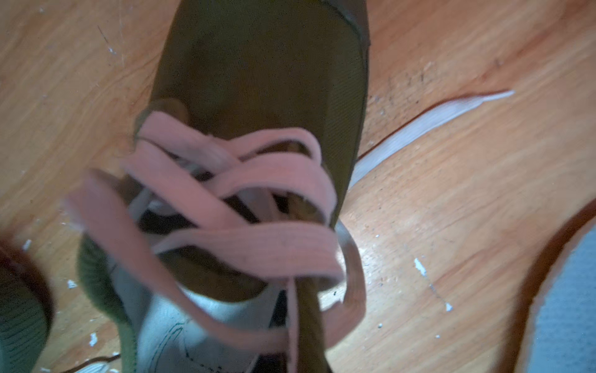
**Question:** What's the camera's distance to the surface at x=527, y=97?
[a] 18.1 cm
[b] 12.5 cm
[c] 8.7 cm
[d] 6.0 cm
**Answer:** b

**Question:** Straight-line distance, the surface at x=69, y=359 to the surface at x=458, y=348?
[a] 89.5 cm
[b] 51.7 cm
[c] 29.9 cm
**Answer:** c

**Question:** Along the viewing direction, how far away is the surface at x=49, y=296?
[a] 16.4 cm
[b] 28.8 cm
**Answer:** a

**Question:** So how far away from us is the surface at x=58, y=272 in this picture?
[a] 24.7 cm
[b] 6.8 cm
[c] 16.1 cm
[d] 10.4 cm
**Answer:** c

**Question:** The surface at x=498, y=272 — depth?
[a] 29.9 cm
[b] 13.9 cm
**Answer:** b

**Question:** Compute the depth of the surface at x=114, y=56 in camera coordinates.
[a] 6.6 cm
[b] 13.9 cm
**Answer:** b

**Question:** Please tell me the depth of the surface at x=458, y=348 as seen from the camera.
[a] 29.9 cm
[b] 14.7 cm
**Answer:** b

**Question:** Camera distance of the surface at x=69, y=359?
[a] 16.9 cm
[b] 8.5 cm
**Answer:** a

